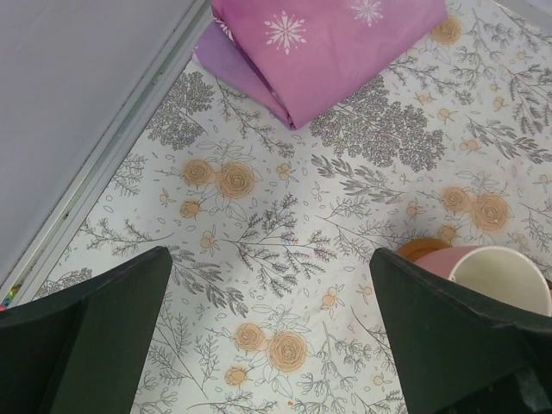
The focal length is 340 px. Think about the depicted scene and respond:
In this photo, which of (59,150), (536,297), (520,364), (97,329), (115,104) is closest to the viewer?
(520,364)

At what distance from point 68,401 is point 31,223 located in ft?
1.038

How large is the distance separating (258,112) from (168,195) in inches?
5.10

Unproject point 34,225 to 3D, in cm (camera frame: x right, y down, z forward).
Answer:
(-24.2, 1.4, 33.0)

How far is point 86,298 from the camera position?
0.284 feet

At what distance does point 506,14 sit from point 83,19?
0.455 m

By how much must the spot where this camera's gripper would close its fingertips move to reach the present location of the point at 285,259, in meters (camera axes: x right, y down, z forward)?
(0.011, 0.030, 0.194)

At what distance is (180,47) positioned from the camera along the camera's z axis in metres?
0.364

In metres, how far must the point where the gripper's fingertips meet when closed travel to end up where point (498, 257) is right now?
0.207

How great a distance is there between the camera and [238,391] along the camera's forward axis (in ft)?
1.065

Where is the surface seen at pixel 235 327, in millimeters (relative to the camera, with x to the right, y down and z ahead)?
(-43, 115, 332)

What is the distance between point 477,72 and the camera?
0.384 metres

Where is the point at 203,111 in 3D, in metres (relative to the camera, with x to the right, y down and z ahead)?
(-0.079, -0.107, 0.358)

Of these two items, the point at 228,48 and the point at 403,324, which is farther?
the point at 228,48

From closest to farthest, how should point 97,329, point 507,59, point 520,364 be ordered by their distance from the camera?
point 520,364 < point 97,329 < point 507,59

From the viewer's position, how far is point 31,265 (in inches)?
12.96

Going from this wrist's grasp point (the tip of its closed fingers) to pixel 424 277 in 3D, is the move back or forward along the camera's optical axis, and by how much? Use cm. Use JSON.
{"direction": "back", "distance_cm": 4.3}

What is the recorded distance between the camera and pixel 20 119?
25.4 centimetres

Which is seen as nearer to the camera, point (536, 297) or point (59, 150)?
point (536, 297)

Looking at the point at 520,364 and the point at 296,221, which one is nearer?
the point at 520,364

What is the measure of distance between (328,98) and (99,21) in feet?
0.699

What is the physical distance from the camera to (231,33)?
1.081 ft

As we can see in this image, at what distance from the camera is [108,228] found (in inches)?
13.28

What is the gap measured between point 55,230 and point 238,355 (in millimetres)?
222

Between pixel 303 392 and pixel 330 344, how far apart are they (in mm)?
53

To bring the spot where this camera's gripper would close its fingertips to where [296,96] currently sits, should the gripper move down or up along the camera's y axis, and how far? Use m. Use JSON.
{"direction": "up", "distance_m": 0.132}

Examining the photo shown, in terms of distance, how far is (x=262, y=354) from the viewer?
33.0 cm
